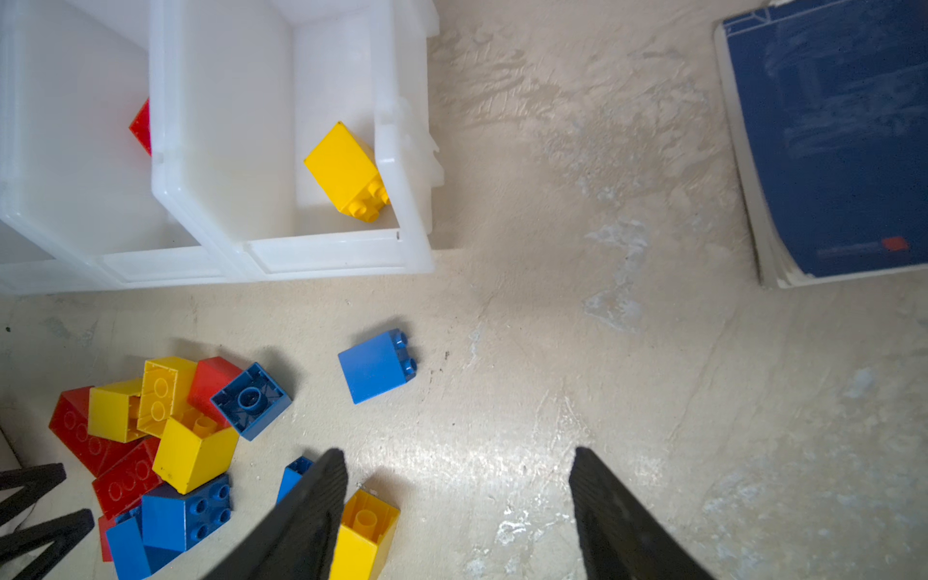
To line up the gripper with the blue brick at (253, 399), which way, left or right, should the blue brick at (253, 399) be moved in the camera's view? right
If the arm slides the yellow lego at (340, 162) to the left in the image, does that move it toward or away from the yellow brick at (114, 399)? toward
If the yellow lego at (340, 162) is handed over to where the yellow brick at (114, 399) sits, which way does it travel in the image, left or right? left
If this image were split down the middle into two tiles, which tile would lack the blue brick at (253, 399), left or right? right
